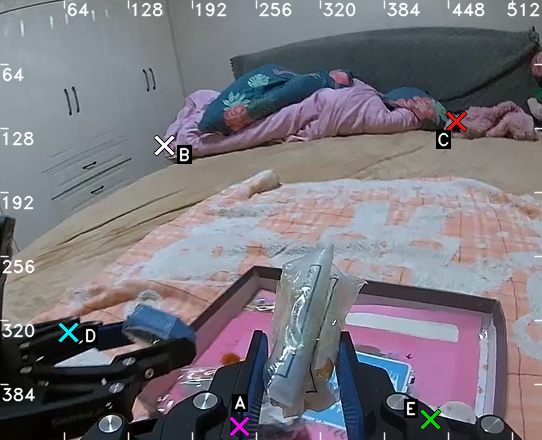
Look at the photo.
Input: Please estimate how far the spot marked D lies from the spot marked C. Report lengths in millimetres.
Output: About 1413 mm.
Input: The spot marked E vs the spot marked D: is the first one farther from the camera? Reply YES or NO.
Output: NO
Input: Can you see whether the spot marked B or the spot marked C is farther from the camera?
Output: The spot marked B sits farther back.
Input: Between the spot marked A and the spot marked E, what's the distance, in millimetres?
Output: I get 48 mm.
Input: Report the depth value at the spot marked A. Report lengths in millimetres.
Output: Around 66 mm.
